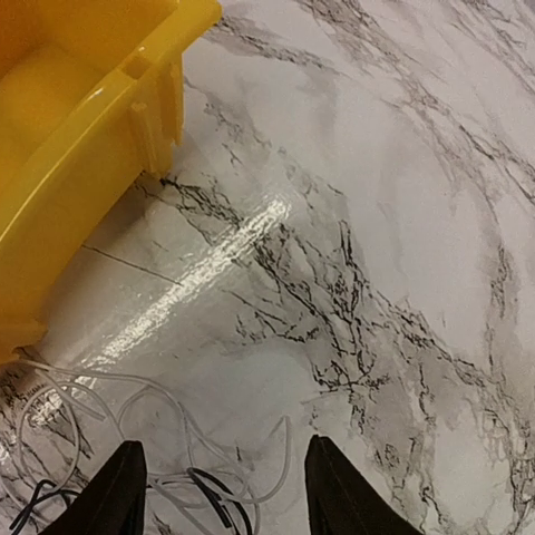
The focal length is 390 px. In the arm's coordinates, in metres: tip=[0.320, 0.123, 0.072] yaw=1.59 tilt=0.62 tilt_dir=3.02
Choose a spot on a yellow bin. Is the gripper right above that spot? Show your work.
Yellow bin: pixel (23, 112)
Where the gripper would land: (212, 410)
Error right in the picture ≈ -0.093 m
Error up in the picture ≈ 0.139 m
Picture right, in the arm's axes = (cos(yaw), sin(yaw)) = (cos(1.59), sin(1.59)) = (-0.019, 1.000)
Picture up, in the arm's axes = (-sin(yaw), cos(yaw)) = (-1.000, -0.019)
Move = error right * picture right + error up * picture up = -0.093 * (-0.019, 1.000) + 0.139 * (-1.000, -0.019) = (-0.137, -0.096) m
Goal = tip + move = (0.320, 0.123) + (-0.137, -0.096) = (0.183, 0.027) m
Distance to move = sqrt((-0.137)^2 + (-0.096)^2) = 0.167 m
Lined up (within 0.02 m)? 0.167 >= 0.02, so no
